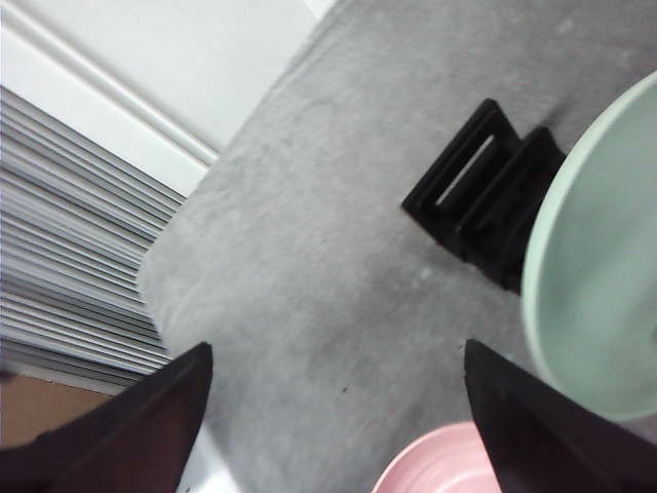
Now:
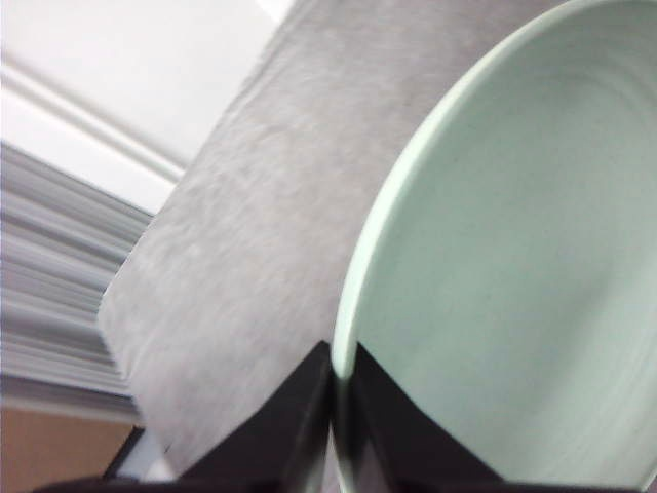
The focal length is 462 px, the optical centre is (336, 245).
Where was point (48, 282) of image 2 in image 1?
[84, 256]
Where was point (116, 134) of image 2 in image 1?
[159, 117]
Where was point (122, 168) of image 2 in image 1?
[162, 151]
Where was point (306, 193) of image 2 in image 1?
[347, 161]
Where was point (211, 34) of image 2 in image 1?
[256, 26]
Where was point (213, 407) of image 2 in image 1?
[246, 356]
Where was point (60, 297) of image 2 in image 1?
[94, 271]
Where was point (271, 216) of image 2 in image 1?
[311, 182]
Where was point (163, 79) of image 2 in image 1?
[207, 67]
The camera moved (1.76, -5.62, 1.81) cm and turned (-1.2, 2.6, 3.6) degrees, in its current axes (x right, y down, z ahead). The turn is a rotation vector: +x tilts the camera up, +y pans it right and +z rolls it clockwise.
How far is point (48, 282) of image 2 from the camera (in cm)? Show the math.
Same point in image 1: (84, 256)
Lens distortion: small
With the camera's turn undone = (84, 256) rotated by (1.2, -2.6, -3.6) degrees = (57, 263)
Shift in y = 263 − 282 = -19 px
Pixels from centre = 263 − 245 = 18 px
Depth = (focal length × move down − pixels from centre × move ahead) / shift = (462 × (-5.62) − 18 × 1.81) / (-19) = (-2596.44 − 32.58) / (-19) = -2629.02 / (-19) = 138.4 cm
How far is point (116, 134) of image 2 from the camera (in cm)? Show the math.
Same point in image 1: (159, 117)
Lens distortion: small
With the camera's turn undone = (159, 117) rotated by (1.2, -2.6, -3.6) degrees = (125, 116)
Shift in y = 116 − 134 = -18 px
Pixels from centre = 116 − 245 = -129 px
Depth = (focal length × move down − pixels from centre × move ahead) / shift = (462 × (-5.62) − (-129) × 1.81) / (-18) = (-2596.44 − (-233.49)) / (-18) = -2362.95 / (-18) = 131.3 cm
